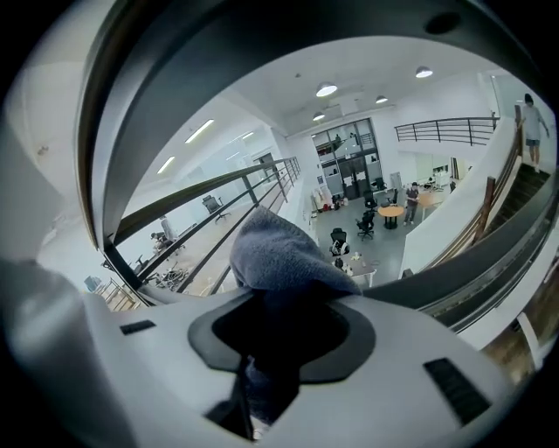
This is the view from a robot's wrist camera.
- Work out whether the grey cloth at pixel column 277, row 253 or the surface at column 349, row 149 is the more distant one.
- the surface at column 349, row 149
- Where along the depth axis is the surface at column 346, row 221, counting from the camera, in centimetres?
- 621.8 centimetres
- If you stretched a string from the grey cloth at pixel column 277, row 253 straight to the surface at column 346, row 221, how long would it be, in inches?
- 274.9 inches
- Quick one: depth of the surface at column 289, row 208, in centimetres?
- 253.0 centimetres
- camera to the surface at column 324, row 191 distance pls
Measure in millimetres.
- 7632 millimetres
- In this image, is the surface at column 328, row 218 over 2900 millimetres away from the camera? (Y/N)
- Y
